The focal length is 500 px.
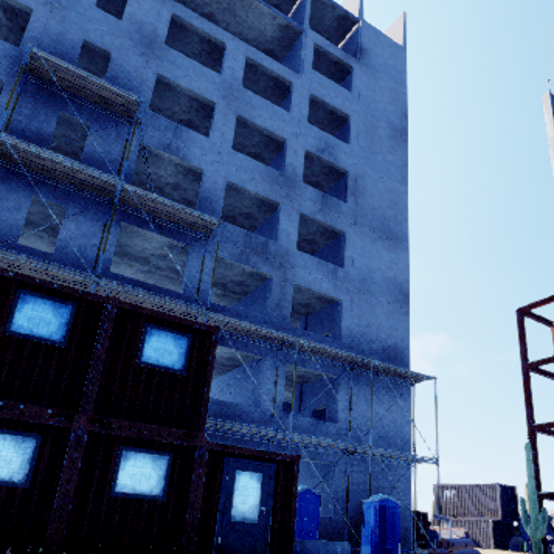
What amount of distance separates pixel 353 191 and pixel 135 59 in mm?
12358

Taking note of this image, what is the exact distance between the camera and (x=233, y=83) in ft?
86.4

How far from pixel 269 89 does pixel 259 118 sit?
14.7 ft

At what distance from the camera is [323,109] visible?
30.8m

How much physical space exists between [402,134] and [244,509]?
90.6 feet

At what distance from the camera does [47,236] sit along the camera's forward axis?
23.0 metres

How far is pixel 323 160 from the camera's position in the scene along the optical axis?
27953mm

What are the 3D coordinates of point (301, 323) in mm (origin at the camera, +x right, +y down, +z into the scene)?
(1491, 2782, 28202)

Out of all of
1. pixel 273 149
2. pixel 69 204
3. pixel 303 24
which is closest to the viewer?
pixel 69 204

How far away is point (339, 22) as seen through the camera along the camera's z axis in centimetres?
3480

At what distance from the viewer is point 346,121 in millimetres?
31398

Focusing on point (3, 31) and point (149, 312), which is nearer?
point (149, 312)

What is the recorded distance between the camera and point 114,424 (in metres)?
9.69

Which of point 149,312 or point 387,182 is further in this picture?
point 387,182

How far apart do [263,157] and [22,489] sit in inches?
912

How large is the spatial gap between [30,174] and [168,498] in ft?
46.0

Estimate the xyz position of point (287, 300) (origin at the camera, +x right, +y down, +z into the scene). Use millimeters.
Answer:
(566, 1186, 23018)

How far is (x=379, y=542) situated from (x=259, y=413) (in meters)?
6.90

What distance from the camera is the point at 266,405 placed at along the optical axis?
20416mm

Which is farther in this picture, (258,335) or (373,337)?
(373,337)

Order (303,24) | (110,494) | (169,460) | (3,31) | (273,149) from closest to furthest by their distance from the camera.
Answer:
(110,494), (169,460), (3,31), (273,149), (303,24)

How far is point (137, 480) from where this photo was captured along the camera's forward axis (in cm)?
951

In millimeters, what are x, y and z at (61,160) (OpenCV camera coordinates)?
(-7451, -3924, 18339)
